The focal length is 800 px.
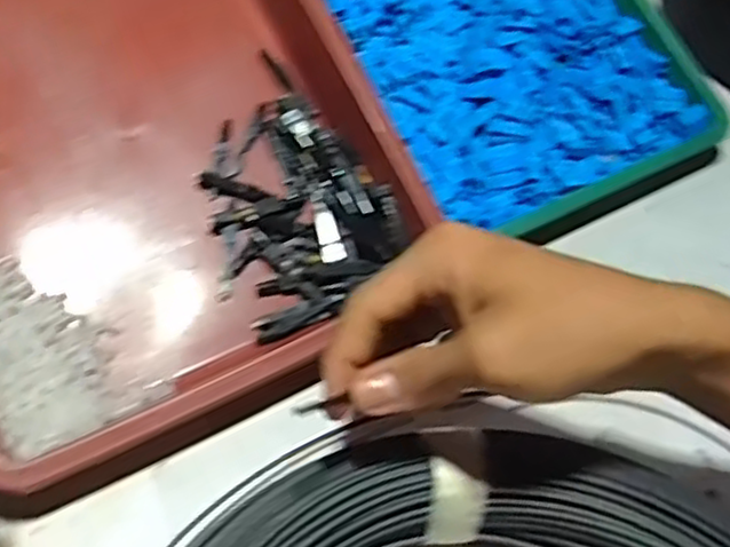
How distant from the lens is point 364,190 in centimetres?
48.2

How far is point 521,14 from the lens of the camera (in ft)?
1.801

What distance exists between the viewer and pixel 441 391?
0.312 meters

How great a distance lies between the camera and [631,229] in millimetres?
532

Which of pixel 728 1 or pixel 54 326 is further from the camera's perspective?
pixel 728 1

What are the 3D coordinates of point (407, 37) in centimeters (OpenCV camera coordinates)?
(2.8, -15.9, 52.4)

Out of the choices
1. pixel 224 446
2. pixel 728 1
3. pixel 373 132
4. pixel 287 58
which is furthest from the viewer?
pixel 728 1

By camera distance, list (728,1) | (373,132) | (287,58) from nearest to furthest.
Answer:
(373,132) → (287,58) → (728,1)

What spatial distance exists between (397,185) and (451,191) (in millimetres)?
48

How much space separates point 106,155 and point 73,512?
0.201 meters

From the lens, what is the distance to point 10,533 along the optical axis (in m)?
0.387

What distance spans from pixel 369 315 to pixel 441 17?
0.965ft

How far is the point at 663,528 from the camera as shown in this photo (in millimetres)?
335

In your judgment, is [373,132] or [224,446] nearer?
[224,446]

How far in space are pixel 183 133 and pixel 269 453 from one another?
200mm

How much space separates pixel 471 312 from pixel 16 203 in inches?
11.15

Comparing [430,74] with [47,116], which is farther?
[430,74]

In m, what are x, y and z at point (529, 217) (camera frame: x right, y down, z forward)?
(0.101, -0.036, 0.501)

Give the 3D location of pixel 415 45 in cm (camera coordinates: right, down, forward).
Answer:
(3.3, -15.3, 52.5)

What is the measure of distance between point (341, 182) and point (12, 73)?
0.693 feet

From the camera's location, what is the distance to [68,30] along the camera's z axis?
1.604 ft

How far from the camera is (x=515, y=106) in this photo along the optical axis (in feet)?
1.724

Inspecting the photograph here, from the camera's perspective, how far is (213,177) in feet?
1.555
